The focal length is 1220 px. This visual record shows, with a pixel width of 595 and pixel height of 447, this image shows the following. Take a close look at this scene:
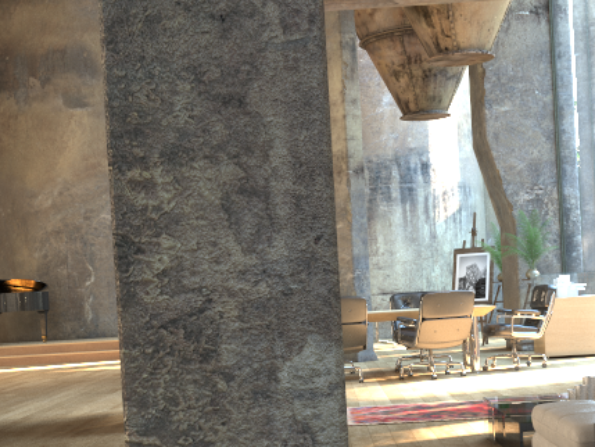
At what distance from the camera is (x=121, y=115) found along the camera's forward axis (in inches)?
96.3

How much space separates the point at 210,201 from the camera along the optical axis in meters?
2.43

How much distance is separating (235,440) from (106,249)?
21574 millimetres

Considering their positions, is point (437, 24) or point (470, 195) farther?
point (470, 195)

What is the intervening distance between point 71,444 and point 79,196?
15.9 m

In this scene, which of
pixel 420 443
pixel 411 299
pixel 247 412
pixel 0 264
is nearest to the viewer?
pixel 247 412

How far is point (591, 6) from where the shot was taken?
2773 cm

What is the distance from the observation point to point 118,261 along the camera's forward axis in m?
2.43

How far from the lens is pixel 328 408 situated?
2.40 metres

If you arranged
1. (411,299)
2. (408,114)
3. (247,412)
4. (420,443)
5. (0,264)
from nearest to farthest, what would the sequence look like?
1. (247,412)
2. (420,443)
3. (411,299)
4. (408,114)
5. (0,264)

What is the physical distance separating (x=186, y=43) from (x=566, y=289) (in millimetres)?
26318

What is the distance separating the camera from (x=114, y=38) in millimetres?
2455

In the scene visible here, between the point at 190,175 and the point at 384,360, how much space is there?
1395 centimetres

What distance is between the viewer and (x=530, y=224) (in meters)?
16.5

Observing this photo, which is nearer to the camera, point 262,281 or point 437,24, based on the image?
point 262,281

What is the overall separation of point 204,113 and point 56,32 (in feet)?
72.8

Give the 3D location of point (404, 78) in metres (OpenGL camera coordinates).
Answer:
(1.66, 2.24, -19.27)

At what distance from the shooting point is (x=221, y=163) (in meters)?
2.44

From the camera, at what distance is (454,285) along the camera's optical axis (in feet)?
64.3

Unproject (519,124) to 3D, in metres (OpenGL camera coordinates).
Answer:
(2.99, 1.32, -16.62)

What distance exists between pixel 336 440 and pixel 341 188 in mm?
13935

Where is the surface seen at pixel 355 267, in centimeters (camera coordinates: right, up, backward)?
(77, -59, -1616)
